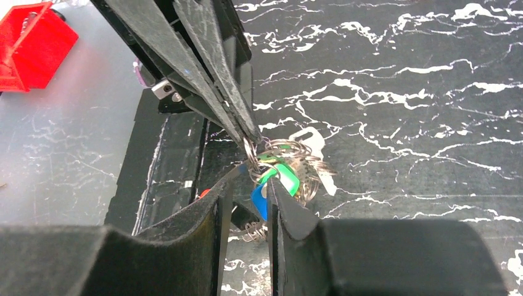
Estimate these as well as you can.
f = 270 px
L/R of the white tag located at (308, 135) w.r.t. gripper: right
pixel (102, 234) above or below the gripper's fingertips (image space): below
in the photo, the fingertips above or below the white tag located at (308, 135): below
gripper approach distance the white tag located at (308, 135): 5.6 in
